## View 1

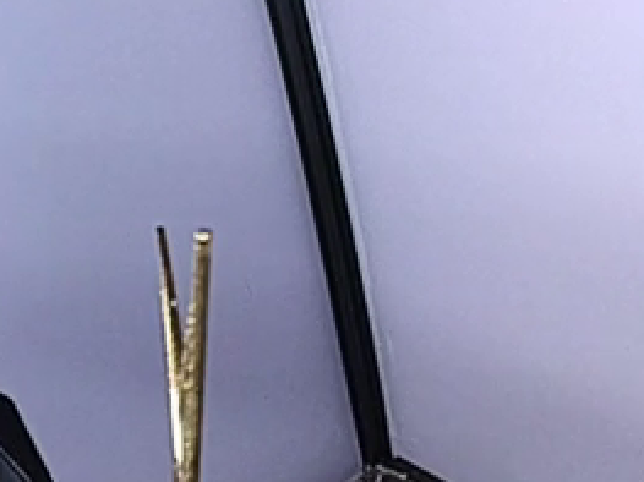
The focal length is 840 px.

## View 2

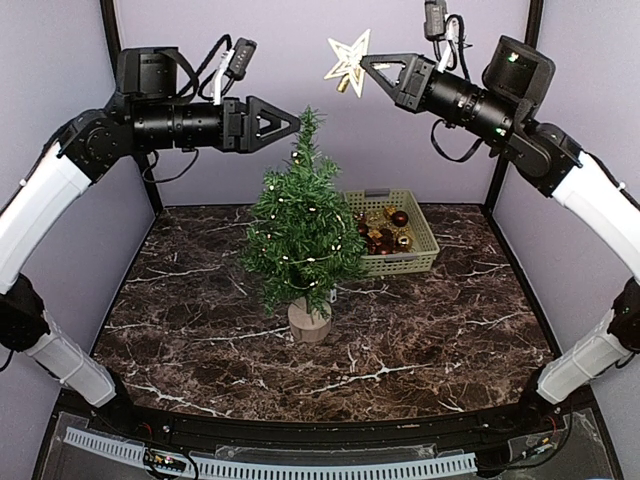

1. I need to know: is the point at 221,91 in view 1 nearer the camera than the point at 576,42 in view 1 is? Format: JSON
{"answer": false}
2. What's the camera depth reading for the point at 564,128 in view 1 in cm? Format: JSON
{"answer_cm": 65.8}
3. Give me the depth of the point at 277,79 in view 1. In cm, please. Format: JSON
{"answer_cm": 88.7}
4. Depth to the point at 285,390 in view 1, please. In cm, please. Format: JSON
{"answer_cm": 96.9}
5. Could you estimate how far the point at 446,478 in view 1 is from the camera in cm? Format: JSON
{"answer_cm": 96.8}
